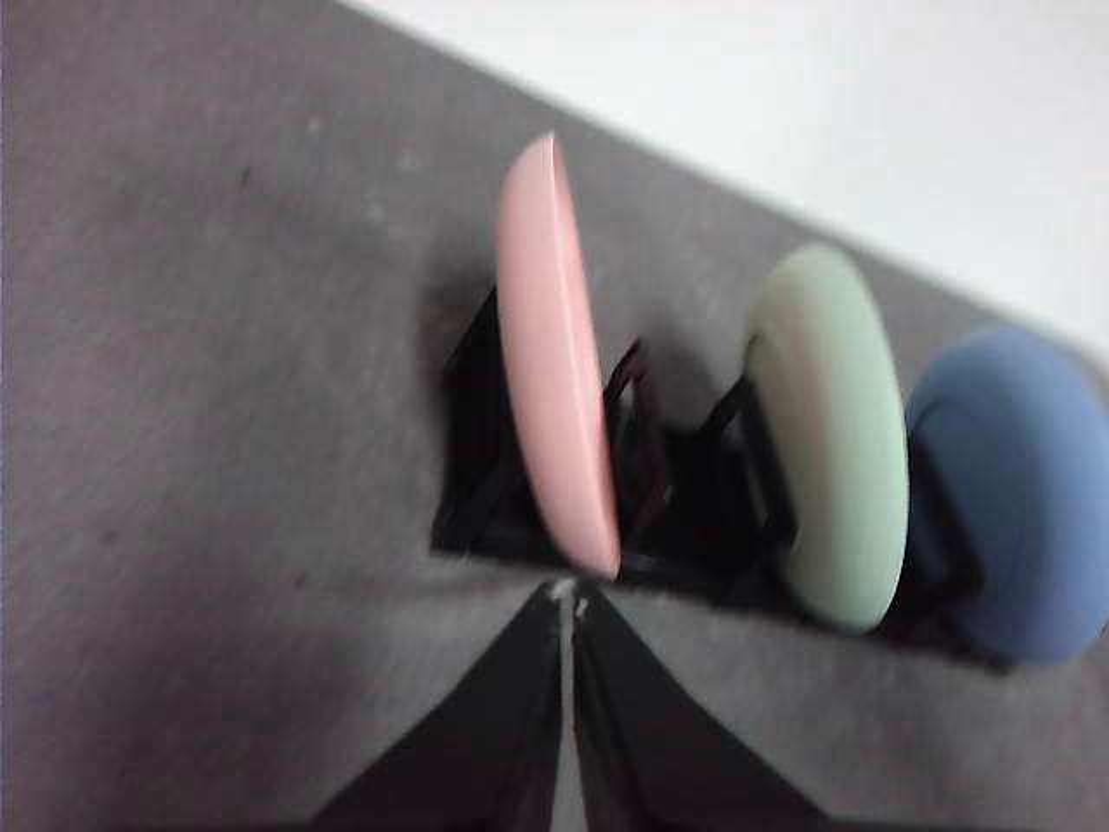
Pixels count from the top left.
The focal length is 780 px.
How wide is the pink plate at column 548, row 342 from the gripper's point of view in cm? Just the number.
3.2
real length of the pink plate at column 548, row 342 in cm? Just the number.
16.4
